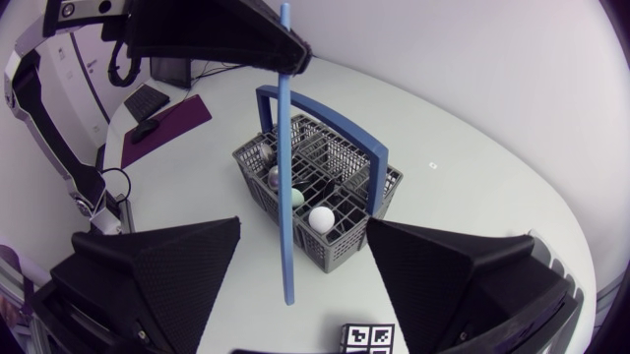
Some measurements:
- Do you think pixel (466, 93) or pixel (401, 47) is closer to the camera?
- pixel (466, 93)
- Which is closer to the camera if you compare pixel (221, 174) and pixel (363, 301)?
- pixel (363, 301)
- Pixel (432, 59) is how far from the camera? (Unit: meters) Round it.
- 0.55 meters
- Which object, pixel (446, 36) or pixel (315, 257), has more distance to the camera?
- pixel (446, 36)
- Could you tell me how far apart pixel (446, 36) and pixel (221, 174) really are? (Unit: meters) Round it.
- 0.70 meters
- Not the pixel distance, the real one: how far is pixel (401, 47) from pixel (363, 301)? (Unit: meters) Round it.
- 0.71 meters
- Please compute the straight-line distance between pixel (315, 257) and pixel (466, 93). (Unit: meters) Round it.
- 0.62 meters
